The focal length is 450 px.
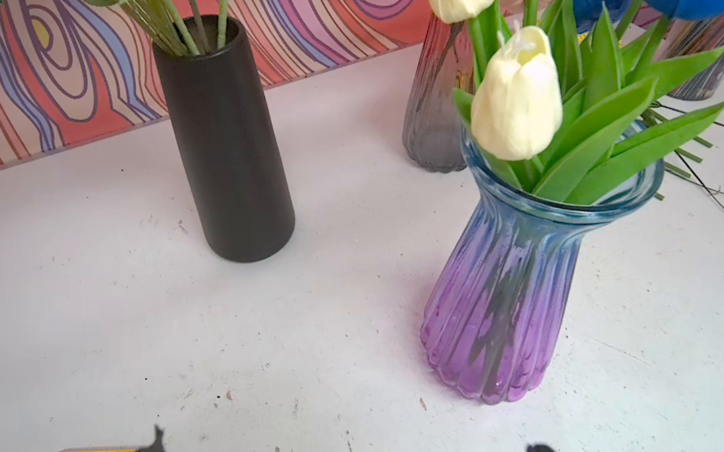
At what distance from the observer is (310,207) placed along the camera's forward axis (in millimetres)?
511

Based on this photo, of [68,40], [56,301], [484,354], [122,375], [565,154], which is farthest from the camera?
[68,40]

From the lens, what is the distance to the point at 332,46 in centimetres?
71.2

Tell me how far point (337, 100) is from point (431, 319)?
1.273ft

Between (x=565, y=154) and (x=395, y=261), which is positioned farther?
(x=395, y=261)

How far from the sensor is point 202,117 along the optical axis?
13.32 inches

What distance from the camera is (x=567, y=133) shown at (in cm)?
19.7

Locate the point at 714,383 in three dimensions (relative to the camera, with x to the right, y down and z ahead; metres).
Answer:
(0.291, 0.122, 0.385)

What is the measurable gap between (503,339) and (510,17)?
0.621 ft

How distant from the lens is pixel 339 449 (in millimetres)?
347

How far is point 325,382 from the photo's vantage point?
1.247 feet

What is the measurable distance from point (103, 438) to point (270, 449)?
13.7 cm

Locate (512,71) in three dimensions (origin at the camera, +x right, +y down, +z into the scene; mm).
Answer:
(52, -51, 158)

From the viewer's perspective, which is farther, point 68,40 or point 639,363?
point 68,40

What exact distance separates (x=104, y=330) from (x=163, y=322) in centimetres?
5.5

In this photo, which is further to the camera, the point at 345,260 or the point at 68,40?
the point at 68,40

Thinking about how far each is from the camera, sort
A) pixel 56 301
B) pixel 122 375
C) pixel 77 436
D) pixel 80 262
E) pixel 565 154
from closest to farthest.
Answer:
1. pixel 565 154
2. pixel 77 436
3. pixel 122 375
4. pixel 56 301
5. pixel 80 262

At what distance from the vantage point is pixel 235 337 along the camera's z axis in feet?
1.334

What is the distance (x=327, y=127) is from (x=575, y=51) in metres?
0.397

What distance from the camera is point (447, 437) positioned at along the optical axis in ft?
1.161

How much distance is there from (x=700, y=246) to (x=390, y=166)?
334 millimetres

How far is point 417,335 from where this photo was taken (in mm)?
410

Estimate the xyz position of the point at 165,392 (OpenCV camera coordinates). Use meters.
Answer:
(-0.169, 0.133, 0.373)
